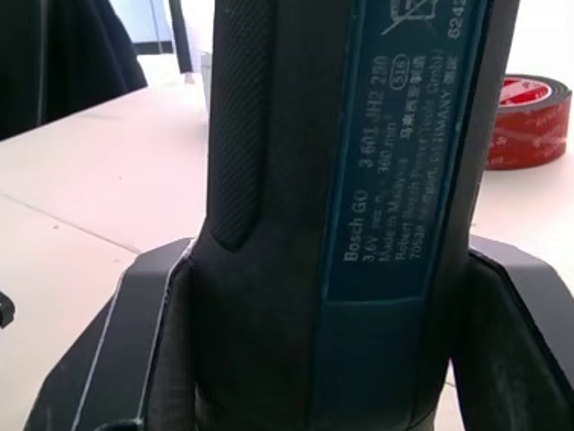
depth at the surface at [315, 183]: 0.07 metres
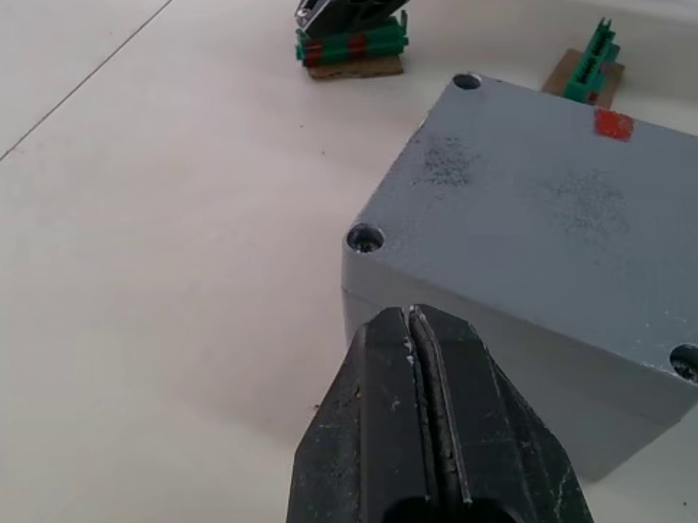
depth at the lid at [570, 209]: 0.11 metres
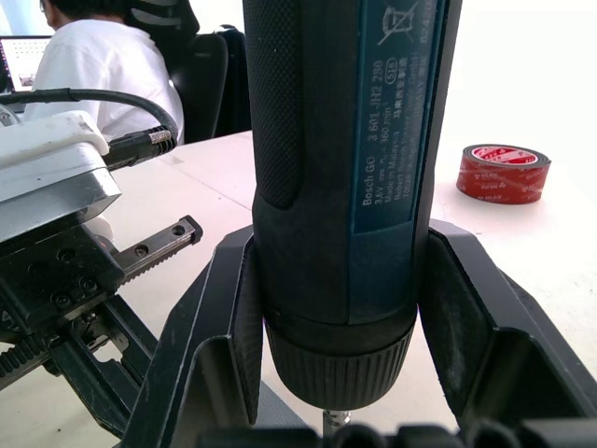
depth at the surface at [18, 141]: 0.10 metres
